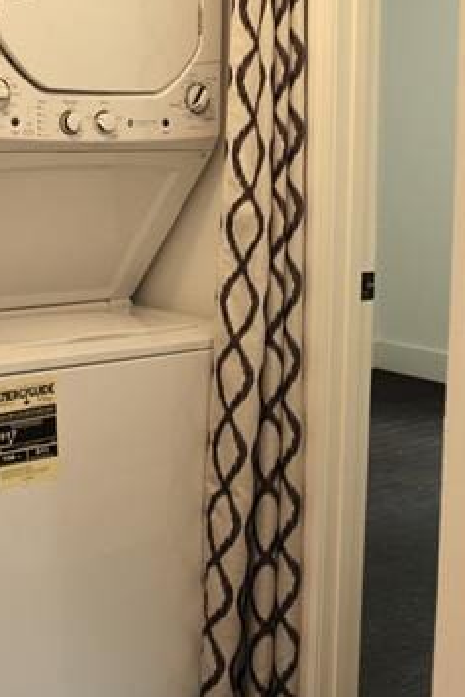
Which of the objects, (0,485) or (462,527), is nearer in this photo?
(462,527)

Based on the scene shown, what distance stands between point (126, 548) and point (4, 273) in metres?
0.65

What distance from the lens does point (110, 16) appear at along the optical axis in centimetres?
258

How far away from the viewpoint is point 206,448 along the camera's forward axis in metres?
2.80

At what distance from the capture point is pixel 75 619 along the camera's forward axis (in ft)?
8.70

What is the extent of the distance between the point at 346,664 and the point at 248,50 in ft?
4.46

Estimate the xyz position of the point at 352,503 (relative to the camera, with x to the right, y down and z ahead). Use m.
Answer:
(0.26, 0.33, 2.80)

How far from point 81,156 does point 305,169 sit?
0.48 m

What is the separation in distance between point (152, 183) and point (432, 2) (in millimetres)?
3935

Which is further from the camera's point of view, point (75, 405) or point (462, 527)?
point (75, 405)

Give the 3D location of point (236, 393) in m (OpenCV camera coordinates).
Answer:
(0.01, 0.09, 2.71)

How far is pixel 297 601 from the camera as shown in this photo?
2818mm

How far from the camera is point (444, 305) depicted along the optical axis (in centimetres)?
636

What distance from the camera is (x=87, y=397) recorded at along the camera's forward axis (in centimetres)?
260

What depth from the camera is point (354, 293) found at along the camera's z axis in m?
2.71

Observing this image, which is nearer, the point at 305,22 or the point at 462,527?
the point at 462,527

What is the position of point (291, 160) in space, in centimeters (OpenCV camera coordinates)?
(13, -40, 266)

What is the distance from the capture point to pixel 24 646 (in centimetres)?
258

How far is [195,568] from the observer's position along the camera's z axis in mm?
2844

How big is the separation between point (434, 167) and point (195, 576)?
4.00m

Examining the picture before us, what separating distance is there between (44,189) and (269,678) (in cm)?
117
